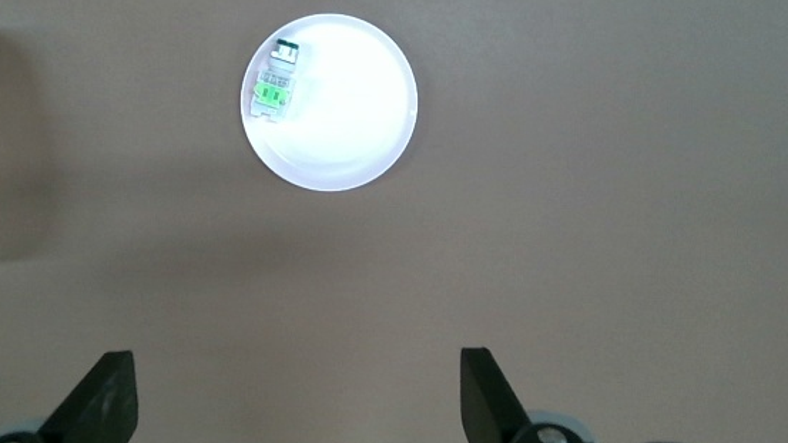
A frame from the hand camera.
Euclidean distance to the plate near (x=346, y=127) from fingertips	44 cm.
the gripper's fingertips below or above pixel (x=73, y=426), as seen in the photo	Above.
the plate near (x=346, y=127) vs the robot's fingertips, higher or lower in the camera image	Higher.
